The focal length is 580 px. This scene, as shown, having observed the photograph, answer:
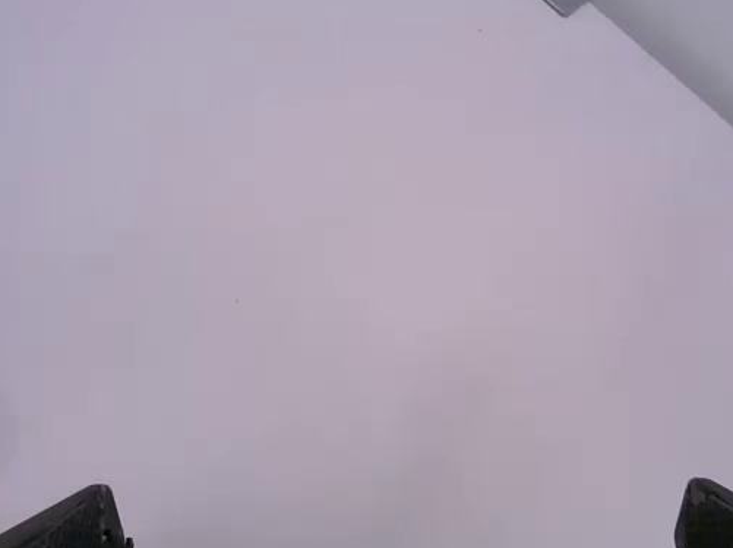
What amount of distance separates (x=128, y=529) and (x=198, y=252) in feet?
0.35

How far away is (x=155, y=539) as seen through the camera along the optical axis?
0.19m

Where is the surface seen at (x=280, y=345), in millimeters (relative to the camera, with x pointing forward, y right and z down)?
(229, -34, 29)

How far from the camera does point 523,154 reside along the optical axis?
30.3cm

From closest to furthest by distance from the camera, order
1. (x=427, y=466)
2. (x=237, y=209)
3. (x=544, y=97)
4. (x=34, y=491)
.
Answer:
(x=34, y=491), (x=427, y=466), (x=237, y=209), (x=544, y=97)

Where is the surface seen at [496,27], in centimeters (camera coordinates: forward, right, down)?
(34.1, 7.7, -14.5)

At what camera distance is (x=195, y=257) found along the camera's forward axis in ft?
0.78

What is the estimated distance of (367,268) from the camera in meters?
0.25

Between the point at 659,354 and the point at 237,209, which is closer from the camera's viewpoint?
the point at 237,209

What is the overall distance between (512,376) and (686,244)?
14.0cm

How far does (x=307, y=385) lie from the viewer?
225 millimetres

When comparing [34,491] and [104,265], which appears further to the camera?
[104,265]

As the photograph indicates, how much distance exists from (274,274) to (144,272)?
5.0cm

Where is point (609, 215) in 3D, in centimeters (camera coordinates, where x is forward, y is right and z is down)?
(30.0, 12.9, -3.1)

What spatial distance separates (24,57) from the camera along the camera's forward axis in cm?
25.6

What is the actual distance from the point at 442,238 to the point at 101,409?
0.518ft

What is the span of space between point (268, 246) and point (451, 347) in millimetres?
89

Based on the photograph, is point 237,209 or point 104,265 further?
point 237,209

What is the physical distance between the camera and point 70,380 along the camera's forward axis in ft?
0.68

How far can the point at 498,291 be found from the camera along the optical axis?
0.26m

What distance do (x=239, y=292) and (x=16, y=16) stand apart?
16.1 centimetres

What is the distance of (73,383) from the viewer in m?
0.21

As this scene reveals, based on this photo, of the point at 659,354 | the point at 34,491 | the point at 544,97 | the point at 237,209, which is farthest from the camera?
the point at 544,97
